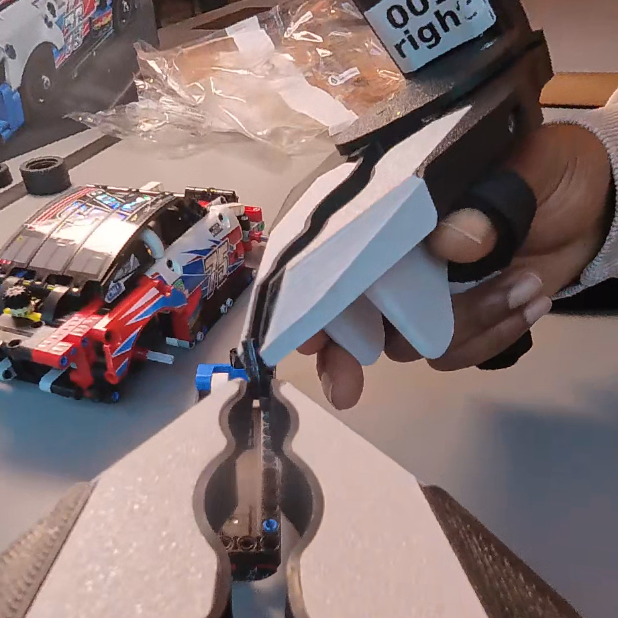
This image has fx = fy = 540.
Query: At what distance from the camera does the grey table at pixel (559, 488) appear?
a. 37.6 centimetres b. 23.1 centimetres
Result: b. 23.1 centimetres
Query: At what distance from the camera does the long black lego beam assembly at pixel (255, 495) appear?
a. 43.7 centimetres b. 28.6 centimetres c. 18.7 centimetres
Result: c. 18.7 centimetres
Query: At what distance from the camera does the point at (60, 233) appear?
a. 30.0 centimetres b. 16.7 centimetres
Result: a. 30.0 centimetres
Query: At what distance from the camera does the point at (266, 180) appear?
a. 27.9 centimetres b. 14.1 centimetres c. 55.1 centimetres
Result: c. 55.1 centimetres
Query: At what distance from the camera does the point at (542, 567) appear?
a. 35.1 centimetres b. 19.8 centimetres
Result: b. 19.8 centimetres
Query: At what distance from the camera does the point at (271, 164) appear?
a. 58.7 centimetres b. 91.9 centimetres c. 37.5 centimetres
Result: a. 58.7 centimetres
